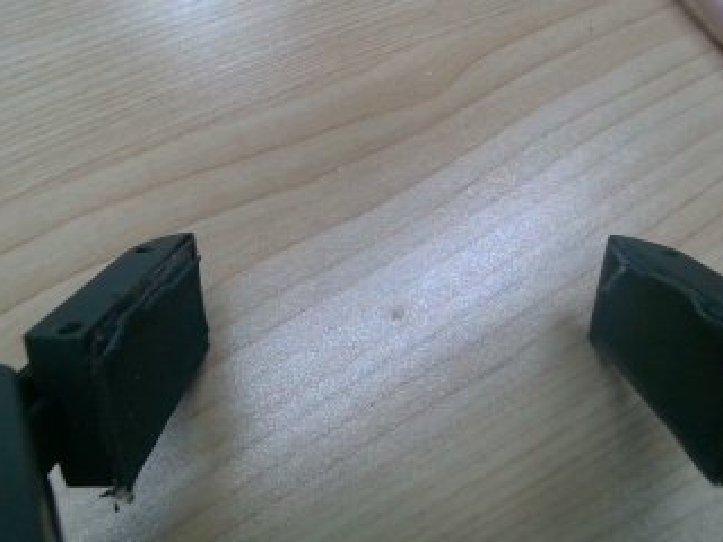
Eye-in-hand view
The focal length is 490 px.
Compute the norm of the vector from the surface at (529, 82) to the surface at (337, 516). The distance is about 117mm.
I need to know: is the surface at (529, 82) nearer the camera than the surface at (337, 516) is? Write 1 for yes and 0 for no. 0
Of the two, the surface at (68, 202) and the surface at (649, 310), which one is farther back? The surface at (68, 202) is the farther one.
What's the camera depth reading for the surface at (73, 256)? It's roughly 111mm from the lens.
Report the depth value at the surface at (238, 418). It's 96mm away.
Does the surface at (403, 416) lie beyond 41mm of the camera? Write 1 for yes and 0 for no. 1
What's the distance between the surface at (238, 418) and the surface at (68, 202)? Roughly 67mm in a straight line.
